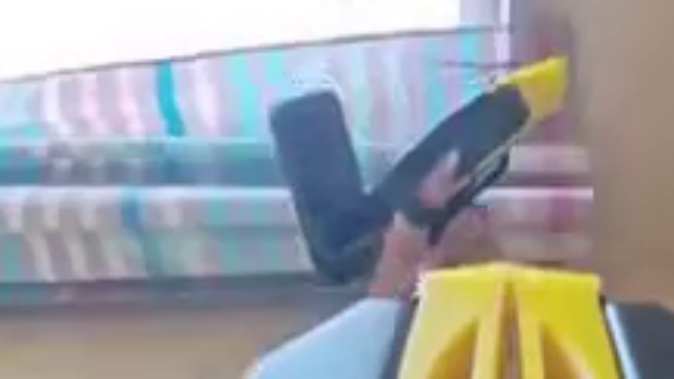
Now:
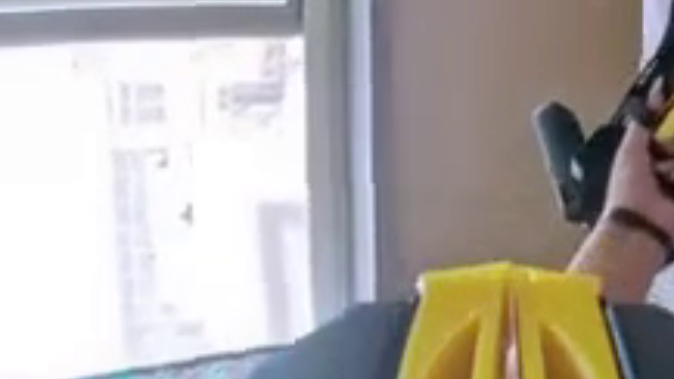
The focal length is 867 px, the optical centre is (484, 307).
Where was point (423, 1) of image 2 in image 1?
out of view
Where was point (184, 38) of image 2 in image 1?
out of view
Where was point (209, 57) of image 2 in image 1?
out of view
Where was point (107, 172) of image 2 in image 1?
out of view
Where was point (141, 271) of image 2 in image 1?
out of view
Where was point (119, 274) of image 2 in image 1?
out of view
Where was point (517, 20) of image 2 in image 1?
out of view
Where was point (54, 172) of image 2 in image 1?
out of view
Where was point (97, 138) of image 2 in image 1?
out of view
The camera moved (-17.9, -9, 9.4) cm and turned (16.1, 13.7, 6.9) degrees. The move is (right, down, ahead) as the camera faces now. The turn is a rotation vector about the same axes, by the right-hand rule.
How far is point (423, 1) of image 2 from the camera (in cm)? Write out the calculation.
Same point in image 1: out of view, so can't triangulate
Depth ≈ 141.0 cm
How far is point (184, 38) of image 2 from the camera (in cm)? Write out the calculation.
Same point in image 1: out of view, so can't triangulate
Depth ≈ 147.3 cm
